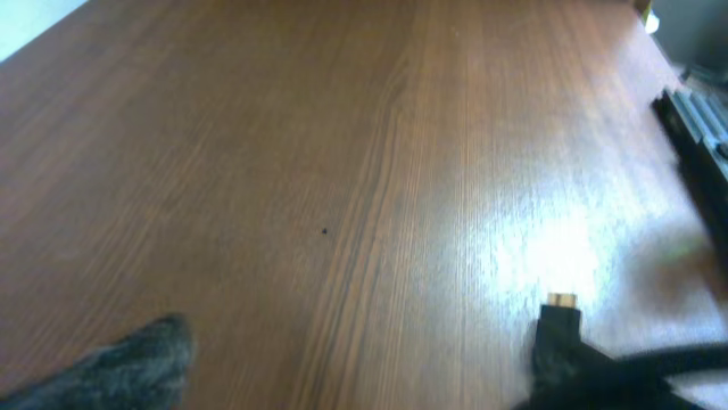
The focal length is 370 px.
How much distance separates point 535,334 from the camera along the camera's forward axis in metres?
0.267

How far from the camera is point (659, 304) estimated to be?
0.292 metres

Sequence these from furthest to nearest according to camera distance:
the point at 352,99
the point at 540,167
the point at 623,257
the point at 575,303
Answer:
the point at 352,99 → the point at 540,167 → the point at 623,257 → the point at 575,303

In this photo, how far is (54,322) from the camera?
239mm

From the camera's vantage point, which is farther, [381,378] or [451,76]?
[451,76]

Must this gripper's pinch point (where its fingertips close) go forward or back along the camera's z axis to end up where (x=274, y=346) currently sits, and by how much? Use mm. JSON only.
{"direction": "forward", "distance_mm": 148}

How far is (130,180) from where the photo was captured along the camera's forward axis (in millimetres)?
313

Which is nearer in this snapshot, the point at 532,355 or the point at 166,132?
the point at 532,355

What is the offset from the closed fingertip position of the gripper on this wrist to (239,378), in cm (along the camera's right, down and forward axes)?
(-7.8, 7.5, 13.5)

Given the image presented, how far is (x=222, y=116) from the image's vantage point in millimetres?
371

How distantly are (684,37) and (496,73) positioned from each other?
239.0cm

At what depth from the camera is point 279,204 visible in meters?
0.313

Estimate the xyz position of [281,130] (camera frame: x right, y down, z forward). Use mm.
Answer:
(-83, -75, 368)

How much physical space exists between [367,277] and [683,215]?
1.043 ft

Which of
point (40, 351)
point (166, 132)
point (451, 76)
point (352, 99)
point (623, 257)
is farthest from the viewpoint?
point (451, 76)

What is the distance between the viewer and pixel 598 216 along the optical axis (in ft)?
1.120

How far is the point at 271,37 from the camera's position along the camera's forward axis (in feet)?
1.538

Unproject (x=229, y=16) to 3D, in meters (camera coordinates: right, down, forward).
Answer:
(-0.181, -0.252, 0.489)

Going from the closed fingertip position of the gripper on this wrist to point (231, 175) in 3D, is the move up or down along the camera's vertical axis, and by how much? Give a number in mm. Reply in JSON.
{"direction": "up", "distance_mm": 60}

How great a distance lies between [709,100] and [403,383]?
1.639ft

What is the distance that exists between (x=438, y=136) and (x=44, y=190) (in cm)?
35.4

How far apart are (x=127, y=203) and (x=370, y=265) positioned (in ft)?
0.667

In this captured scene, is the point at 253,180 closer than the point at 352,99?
Yes

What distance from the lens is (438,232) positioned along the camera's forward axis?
31.2 centimetres

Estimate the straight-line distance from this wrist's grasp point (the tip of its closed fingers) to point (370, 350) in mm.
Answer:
166

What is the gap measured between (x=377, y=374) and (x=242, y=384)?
0.278ft

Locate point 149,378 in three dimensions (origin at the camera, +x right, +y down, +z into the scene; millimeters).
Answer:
(-47, 38, 80)
